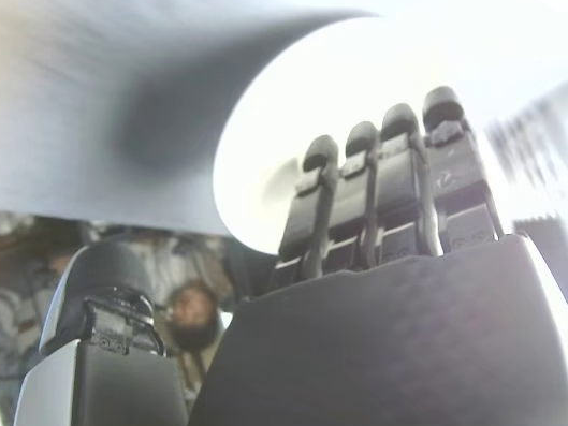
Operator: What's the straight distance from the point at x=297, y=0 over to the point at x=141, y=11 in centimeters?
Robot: 7.2 centimeters
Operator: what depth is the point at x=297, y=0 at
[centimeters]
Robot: 17.3 centimeters
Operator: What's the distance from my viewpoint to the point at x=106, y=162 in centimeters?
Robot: 27.3 centimeters
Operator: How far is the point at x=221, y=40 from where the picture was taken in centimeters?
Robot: 18.4 centimeters
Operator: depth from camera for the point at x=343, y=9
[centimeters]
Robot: 18.7 centimeters
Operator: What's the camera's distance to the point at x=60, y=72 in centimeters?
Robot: 17.1 centimeters
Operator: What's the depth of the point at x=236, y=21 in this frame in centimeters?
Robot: 17.5 centimeters
